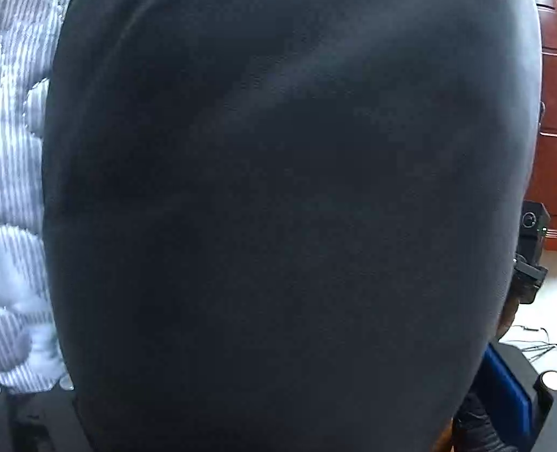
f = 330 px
[request] is the spot at (453, 290) more distant from the lens than the spot at (541, 172)
[reply] no
[request] Farther one, the spot at (219, 330) or the spot at (550, 176)?
[reply] the spot at (550, 176)
[request] In this picture, how far from the camera is the spot at (541, 237)?
[reply] approx. 290mm
[request] From this vantage point, how far off is the spot at (115, 444)?
[reply] approx. 60mm
